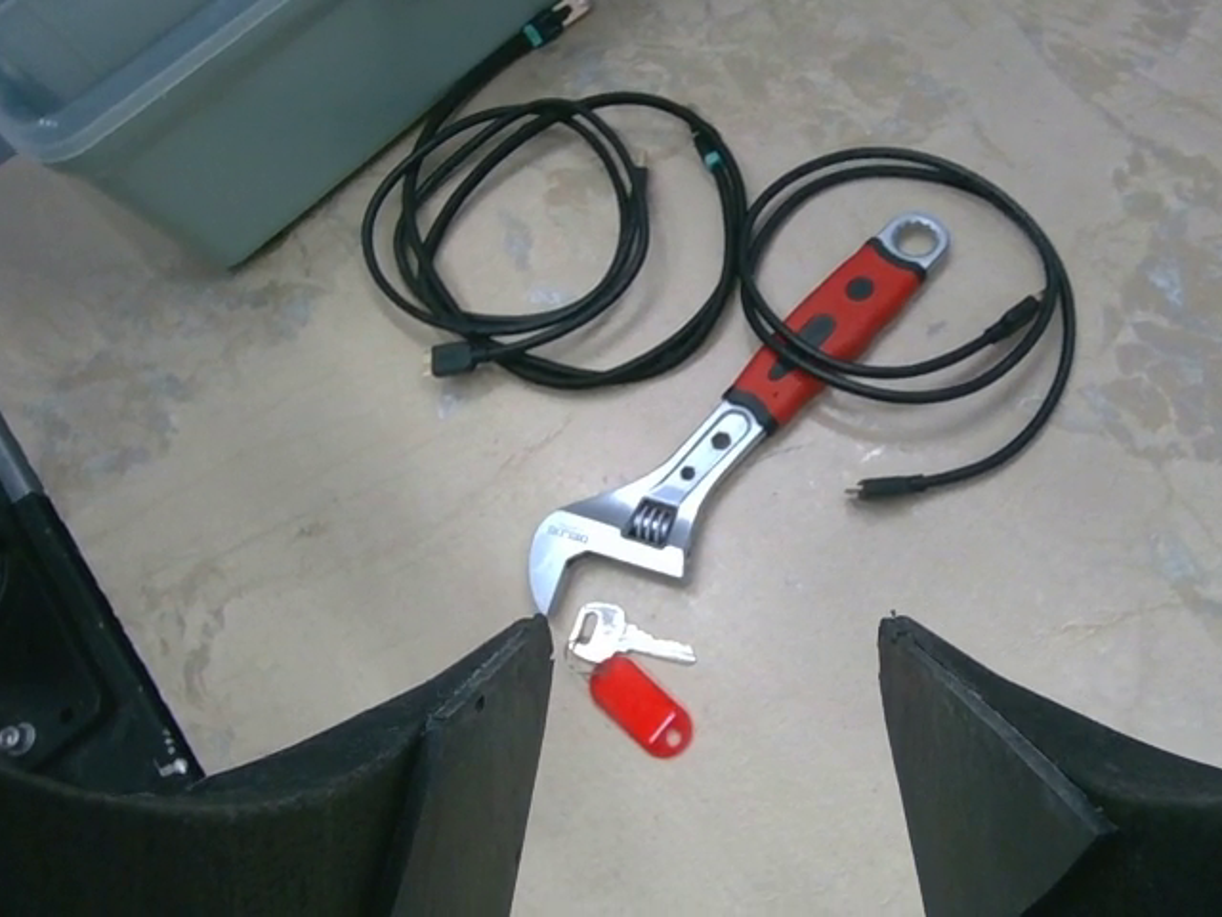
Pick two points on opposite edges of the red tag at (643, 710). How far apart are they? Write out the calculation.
Actual size ~ 4.8 cm
Opposite edges: (598, 666), (684, 749)
Size in the image = sqrt((684 - 598)**2 + (749 - 666)**2) = 120 px
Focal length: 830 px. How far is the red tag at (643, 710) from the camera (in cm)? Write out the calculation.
Depth = focal length * actual size / size in the image = 830 * 4.8 / 120 = 33.2 cm
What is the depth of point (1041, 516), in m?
0.349
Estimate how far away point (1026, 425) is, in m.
0.364
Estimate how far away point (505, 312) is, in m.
0.415
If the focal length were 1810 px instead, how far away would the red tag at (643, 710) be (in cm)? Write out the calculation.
Depth = focal length * actual size / size in the image = 1810 * 4.8 / 120 = 72.4 cm
